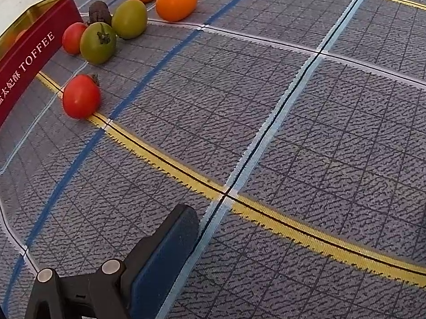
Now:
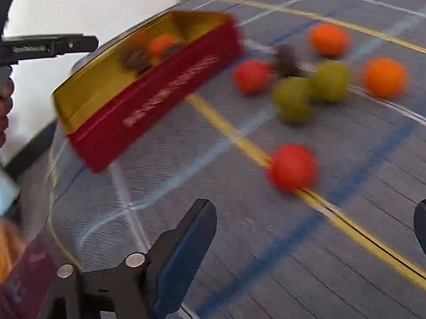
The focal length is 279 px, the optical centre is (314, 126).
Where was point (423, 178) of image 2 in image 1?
[193, 77]
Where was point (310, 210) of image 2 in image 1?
[96, 130]
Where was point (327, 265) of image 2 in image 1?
[100, 173]
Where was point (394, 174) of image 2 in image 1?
[167, 79]
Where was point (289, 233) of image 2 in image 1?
[79, 153]
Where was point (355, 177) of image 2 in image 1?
[133, 91]
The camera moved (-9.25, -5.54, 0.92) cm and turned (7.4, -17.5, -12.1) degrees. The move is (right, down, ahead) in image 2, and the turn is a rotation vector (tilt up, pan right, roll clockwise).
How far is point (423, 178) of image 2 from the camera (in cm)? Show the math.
In image 1: (193, 77)
Lens distortion: too large to triangulate
Estimated depth ≈ 17.7 cm
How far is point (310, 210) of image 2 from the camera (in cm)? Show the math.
In image 1: (96, 130)
Lens distortion: too large to triangulate
Estimated depth ≈ 17.0 cm
